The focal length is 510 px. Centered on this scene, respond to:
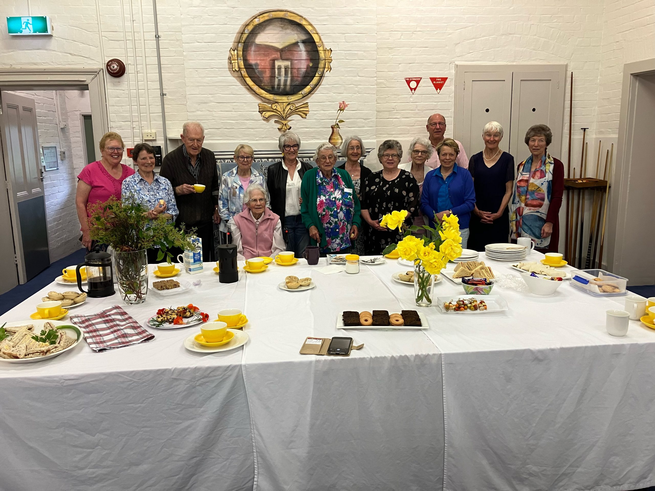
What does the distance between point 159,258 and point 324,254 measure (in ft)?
5.63

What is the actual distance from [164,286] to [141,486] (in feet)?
3.39

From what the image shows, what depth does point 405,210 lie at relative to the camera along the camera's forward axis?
383 centimetres

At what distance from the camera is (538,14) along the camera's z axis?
5.46 m

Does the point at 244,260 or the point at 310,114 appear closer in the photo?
the point at 244,260

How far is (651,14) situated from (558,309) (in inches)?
164

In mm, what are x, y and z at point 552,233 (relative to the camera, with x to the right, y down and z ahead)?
(1844, -102, 4168)

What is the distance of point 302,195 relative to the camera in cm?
409

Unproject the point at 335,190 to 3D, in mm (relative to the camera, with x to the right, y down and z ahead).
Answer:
(61, -436, 4008)

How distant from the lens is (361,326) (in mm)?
1982

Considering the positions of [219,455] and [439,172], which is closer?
[219,455]

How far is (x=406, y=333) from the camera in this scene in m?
1.95

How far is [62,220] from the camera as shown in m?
7.05

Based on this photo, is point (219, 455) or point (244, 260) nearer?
point (219, 455)

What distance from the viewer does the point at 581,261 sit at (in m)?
5.85

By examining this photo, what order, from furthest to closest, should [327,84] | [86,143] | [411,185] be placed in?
1. [86,143]
2. [327,84]
3. [411,185]

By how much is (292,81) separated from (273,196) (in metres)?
1.48

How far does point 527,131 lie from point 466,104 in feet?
4.25

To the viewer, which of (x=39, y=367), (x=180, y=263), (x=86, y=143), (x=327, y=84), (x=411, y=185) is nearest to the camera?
(x=39, y=367)

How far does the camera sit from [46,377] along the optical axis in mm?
1651

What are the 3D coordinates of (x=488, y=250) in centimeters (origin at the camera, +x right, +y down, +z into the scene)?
(97, 3, 307)

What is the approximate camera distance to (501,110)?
5.55m

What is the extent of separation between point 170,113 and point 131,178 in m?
1.77
